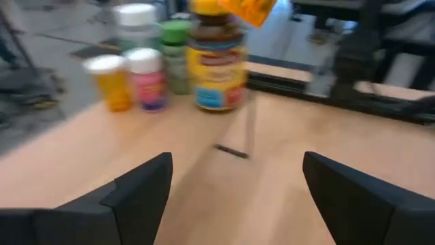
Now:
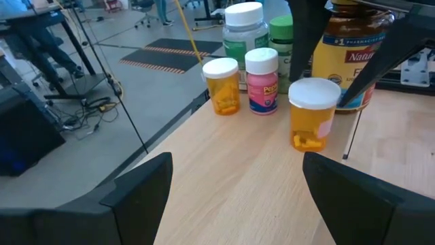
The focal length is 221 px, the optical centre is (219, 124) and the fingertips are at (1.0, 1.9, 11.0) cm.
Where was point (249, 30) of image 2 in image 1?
[138, 30]
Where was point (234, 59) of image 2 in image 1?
[122, 57]
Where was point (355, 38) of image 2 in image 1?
[210, 44]
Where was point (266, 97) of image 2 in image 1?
[147, 95]
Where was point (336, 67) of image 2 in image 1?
[198, 70]
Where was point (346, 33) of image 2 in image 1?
[204, 39]
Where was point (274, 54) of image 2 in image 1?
[156, 55]
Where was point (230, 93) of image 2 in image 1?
[119, 91]
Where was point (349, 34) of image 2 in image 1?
[206, 40]
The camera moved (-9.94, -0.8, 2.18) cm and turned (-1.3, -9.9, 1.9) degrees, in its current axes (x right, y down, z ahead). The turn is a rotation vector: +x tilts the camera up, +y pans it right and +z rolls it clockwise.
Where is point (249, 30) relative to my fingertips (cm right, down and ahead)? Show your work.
Same point in image 1: (138, 30)
Lens distortion: small
Without the rotation = (138, 30) rotated by (1.3, 9.9, -1.9) degrees = (176, 31)
Parallax in x = 176 - 249 = -73 px
Pixels from centre = 176 - 219 = -43 px
Depth = (focal length × move right - pixels from centre × move ahead) / parallax = (221 × (-9.94) - (-43) × 2.18) / (-73) = (-2196.74 - (-93.74)) / (-73) = -2103 / (-73) = 28.8 cm
Right of the camera = (x - centre x) × depth / focal length = (249 - 219) × 28.8 / 221 = 3.9 cm
Down from the camera = (y - centre y) × depth / focal length = (30 - 124) × 28.8 / 221 = -12.2 cm
From the fingertips = (right, down, depth) - fingertips = (3.9, -12.2, 28.8) - (1.0, 1.9, 11.0) = (2.9, -14.1, 17.8) cm
Between the fingers? no
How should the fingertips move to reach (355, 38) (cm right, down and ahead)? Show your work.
Same point in image 1: (210, 44)
Lens distortion: small
Without the rotation = (210, 44) rotated by (1.3, 9.9, -1.9) degrees = (246, 37)
Parallax in x = 246 - 355 = -109 px
Pixels from centre = 246 - 219 = 27 px
Depth = (focal length × move right - pixels from centre × move ahead) / parallax = (221 × (-9.94) - 27 × 2.18) / (-109) = (-2196.74 - 58.86) / (-109) = -2255.6 / (-109) = 20.7 cm
Right of the camera ≈ 12.9 cm
Down from the camera ≈ -8.2 cm
From the fingertips = (right, down, depth) - fingertips = (12.9, -8.2, 20.7) - (1.0, 1.9, 11.0) = (11.9, -10.1, 9.7) cm
Between the fingers? no
